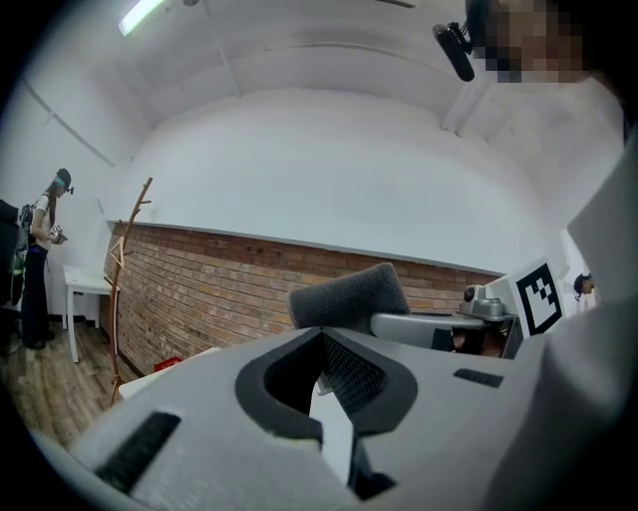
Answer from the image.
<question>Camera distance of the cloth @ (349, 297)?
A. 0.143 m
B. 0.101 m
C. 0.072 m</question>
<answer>A</answer>
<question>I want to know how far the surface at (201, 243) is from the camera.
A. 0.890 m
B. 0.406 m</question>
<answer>A</answer>
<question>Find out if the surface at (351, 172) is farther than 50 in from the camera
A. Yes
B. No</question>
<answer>B</answer>
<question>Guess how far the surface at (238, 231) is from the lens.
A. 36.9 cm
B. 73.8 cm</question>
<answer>B</answer>
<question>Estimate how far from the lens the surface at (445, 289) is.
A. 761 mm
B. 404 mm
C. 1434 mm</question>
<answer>A</answer>
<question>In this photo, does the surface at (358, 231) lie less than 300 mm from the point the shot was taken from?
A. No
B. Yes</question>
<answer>A</answer>
